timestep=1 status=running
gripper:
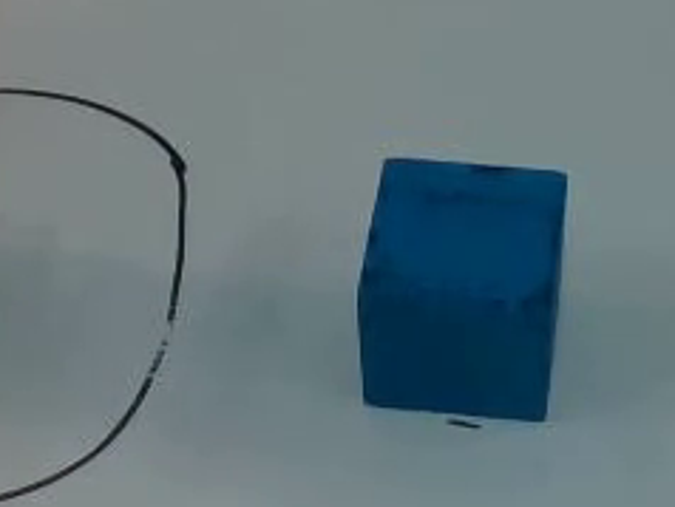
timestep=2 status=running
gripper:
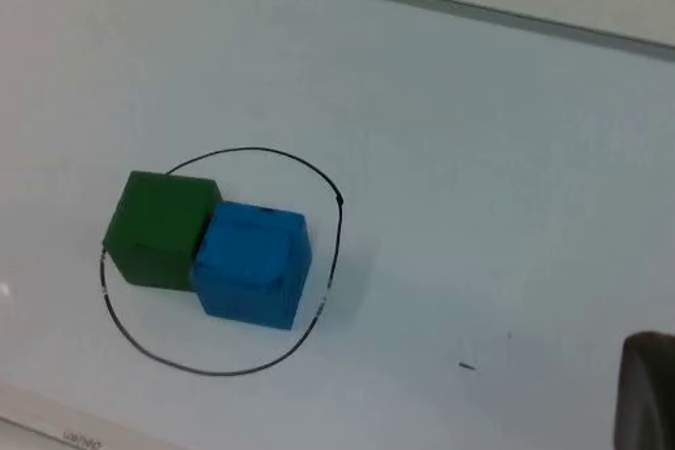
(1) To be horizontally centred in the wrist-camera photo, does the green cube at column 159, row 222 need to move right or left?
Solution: right
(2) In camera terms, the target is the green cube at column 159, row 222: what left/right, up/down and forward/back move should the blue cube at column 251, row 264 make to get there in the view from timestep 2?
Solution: left by 5.3 centimetres, then up by 2.1 centimetres, then forward by 1.8 centimetres
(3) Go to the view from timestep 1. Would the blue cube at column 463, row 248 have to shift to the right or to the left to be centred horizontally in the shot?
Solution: left
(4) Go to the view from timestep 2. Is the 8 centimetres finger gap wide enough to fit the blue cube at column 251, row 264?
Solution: yes
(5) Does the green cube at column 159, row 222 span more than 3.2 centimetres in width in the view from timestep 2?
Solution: yes
